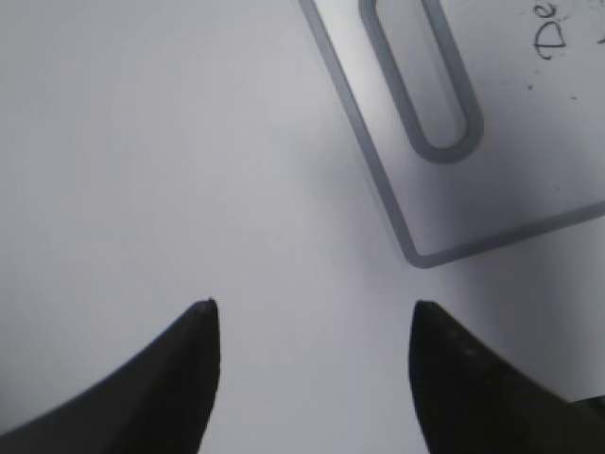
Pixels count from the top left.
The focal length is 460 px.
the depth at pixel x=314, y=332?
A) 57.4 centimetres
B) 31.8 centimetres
B)
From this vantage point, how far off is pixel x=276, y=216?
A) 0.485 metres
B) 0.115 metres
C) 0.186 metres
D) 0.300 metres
D)
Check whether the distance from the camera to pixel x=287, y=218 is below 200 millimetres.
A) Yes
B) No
B)
